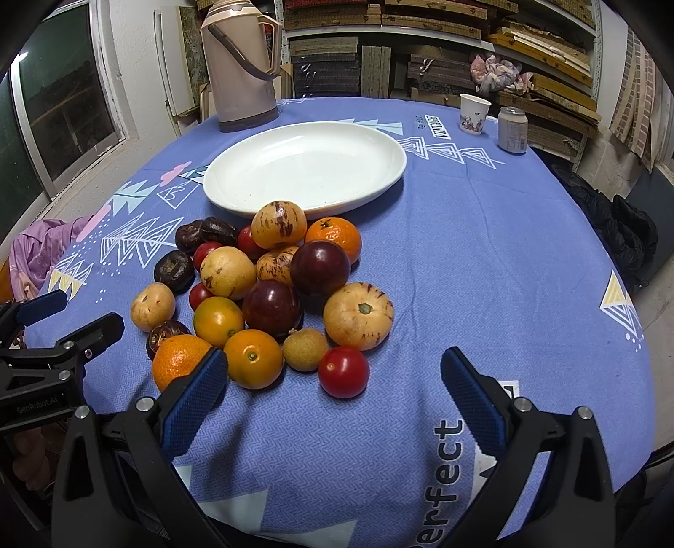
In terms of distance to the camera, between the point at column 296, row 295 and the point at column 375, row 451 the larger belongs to the point at column 296, row 295.
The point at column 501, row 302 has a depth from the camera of 18.3 centimeters.
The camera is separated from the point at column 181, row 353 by 12.7 centimeters.
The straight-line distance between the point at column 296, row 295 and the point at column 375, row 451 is 11.3 centimeters.
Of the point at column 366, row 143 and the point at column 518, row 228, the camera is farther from the point at column 366, row 143.
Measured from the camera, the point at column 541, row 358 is 14.6 centimeters away.
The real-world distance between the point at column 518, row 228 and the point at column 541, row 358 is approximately 16.3 centimeters.
